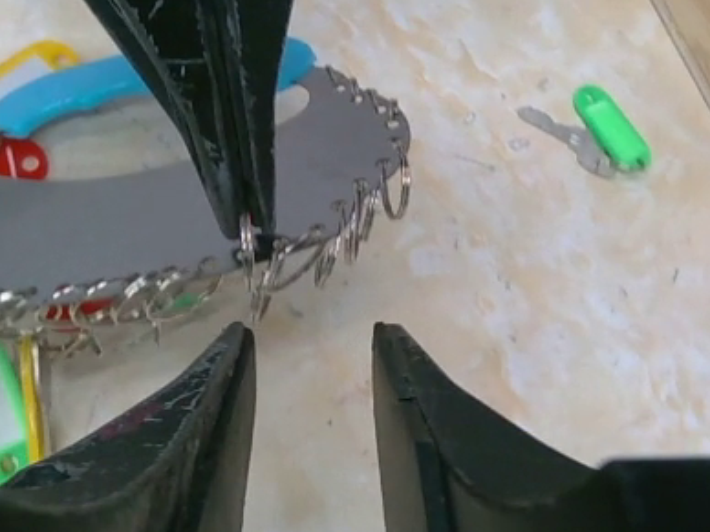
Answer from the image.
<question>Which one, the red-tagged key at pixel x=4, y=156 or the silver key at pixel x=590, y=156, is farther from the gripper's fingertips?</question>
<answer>The silver key</answer>
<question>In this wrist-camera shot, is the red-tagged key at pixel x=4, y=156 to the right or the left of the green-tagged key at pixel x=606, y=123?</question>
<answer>Left</answer>
